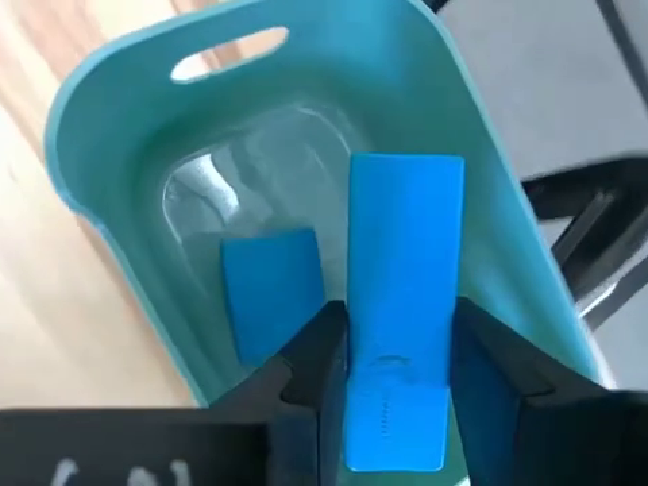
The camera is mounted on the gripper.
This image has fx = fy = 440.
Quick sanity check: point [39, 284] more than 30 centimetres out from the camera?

No.

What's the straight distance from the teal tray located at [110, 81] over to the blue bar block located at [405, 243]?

7.7 centimetres.

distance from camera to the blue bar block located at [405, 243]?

9.2 centimetres.

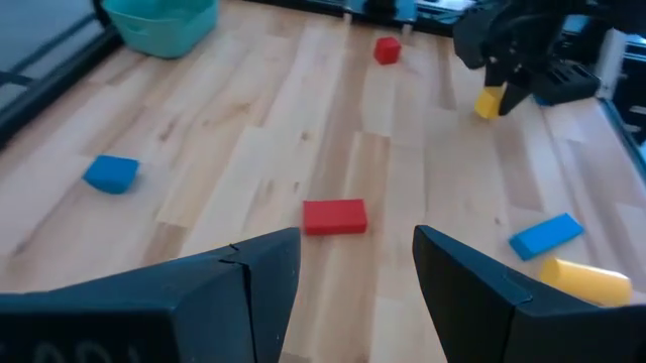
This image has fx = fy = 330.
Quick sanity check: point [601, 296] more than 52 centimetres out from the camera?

No.

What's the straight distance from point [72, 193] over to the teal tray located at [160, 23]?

24.4 centimetres.

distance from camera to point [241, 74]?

46.0 centimetres.

